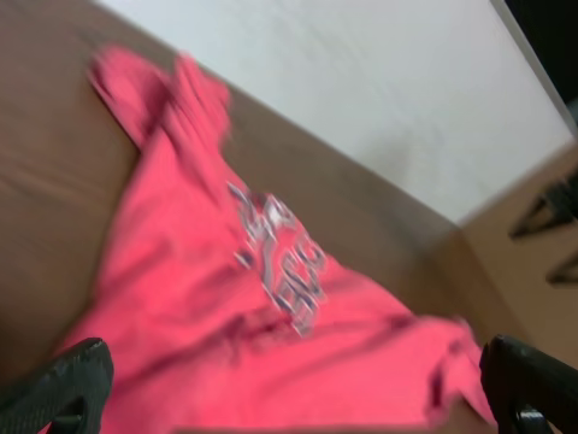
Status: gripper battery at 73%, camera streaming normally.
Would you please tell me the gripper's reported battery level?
73%
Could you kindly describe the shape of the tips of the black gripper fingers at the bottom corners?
Rounded
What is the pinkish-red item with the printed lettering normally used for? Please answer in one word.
Clothing
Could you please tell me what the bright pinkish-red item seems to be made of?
Soft fabric
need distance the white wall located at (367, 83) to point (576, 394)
roughly 655 mm
